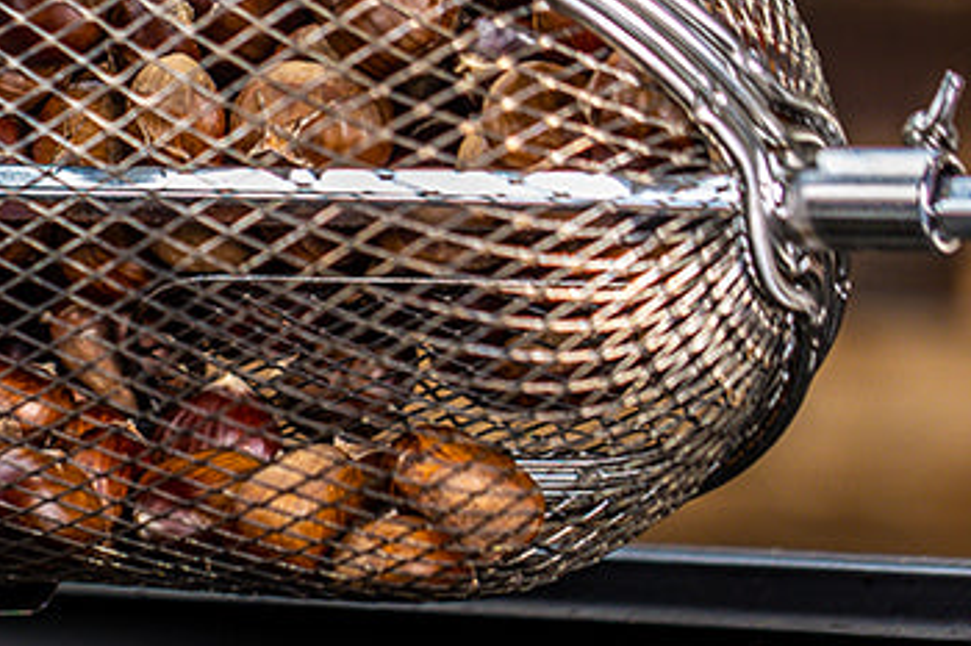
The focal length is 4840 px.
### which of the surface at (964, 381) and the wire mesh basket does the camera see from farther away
the surface at (964, 381)

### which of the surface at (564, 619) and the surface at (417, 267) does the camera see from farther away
the surface at (564, 619)

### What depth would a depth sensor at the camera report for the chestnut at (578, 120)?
894 millimeters

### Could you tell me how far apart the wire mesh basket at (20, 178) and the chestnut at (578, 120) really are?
105 millimeters

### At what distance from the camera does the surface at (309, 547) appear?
923 millimeters

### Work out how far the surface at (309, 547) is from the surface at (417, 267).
63 millimeters

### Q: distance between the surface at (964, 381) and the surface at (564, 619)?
581 millimeters

